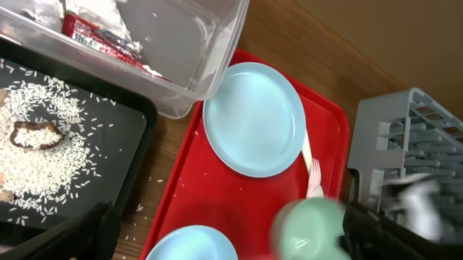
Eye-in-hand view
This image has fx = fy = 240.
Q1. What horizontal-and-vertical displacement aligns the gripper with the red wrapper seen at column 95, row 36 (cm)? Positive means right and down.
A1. -16.0, -5.2

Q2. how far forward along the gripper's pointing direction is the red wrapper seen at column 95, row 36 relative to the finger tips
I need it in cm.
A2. 22.2

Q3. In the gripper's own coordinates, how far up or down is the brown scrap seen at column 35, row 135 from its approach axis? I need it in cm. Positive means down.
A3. 4.1

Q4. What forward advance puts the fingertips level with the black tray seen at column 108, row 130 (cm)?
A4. 19.8

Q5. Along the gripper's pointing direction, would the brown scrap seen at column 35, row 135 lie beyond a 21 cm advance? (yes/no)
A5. no

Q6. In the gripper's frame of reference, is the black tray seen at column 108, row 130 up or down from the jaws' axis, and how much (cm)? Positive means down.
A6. 5.9

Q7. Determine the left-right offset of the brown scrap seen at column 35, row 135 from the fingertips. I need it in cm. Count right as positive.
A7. -20.9

